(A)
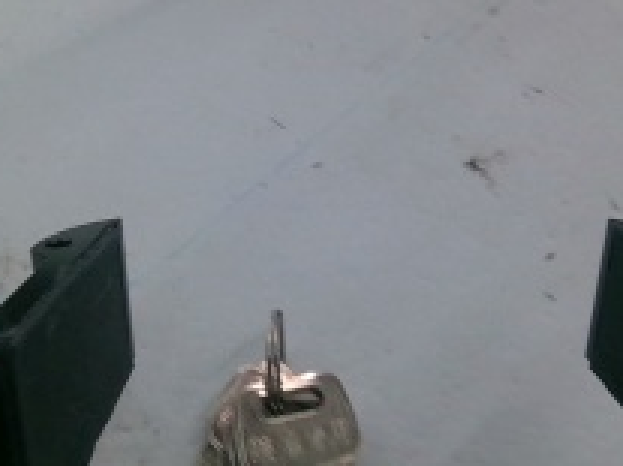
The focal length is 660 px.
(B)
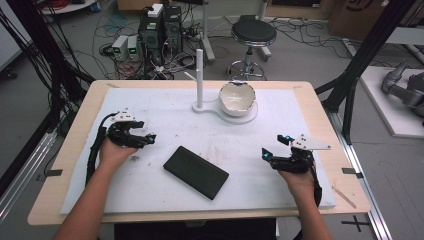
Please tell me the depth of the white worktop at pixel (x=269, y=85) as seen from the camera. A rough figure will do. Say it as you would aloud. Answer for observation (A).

Two hundred two millimetres.

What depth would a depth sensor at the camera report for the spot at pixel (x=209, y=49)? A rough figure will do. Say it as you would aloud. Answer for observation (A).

Two hundred ten millimetres.

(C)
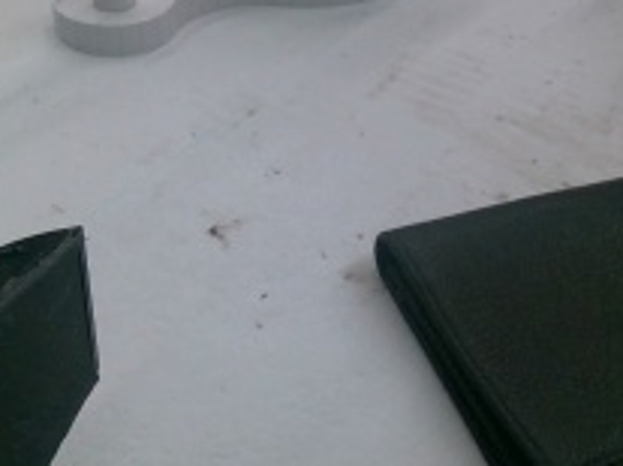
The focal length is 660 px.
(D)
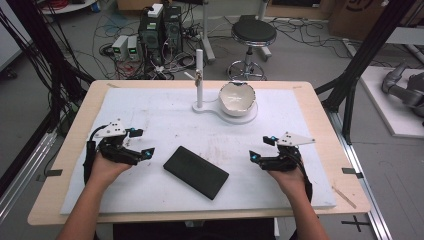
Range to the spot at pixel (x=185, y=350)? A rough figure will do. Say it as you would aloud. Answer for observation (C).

One hundred ninety-six millimetres.

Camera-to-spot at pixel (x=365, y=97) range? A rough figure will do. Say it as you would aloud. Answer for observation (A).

Two hundred one millimetres.

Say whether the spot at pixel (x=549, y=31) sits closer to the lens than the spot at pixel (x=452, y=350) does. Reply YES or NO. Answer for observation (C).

NO.

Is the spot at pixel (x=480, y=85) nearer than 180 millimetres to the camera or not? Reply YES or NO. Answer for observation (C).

NO.

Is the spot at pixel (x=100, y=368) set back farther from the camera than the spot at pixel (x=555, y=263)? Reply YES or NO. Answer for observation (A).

NO.

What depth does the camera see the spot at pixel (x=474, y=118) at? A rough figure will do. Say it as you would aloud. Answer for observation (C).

Three hundred millimetres.

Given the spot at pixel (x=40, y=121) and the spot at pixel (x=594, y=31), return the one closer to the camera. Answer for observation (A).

The spot at pixel (x=40, y=121).

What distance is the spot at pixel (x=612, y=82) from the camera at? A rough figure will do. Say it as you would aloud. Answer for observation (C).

Three hundred thirty-five millimetres.

